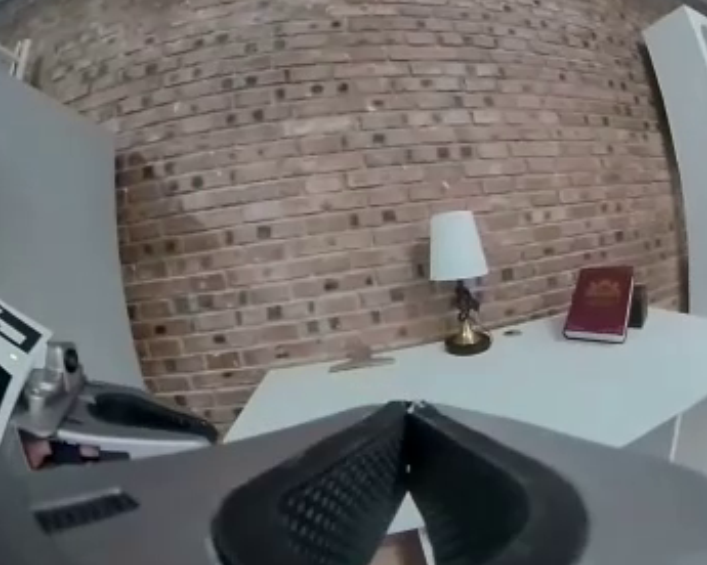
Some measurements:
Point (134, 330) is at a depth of 903 mm.
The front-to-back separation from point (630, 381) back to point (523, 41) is 389 mm.
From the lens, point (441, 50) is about 832 mm away.
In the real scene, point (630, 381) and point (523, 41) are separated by 1166 mm, point to point.
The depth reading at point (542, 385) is 538 mm.
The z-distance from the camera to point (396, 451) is 100 mm.
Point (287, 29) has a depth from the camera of 817 mm.
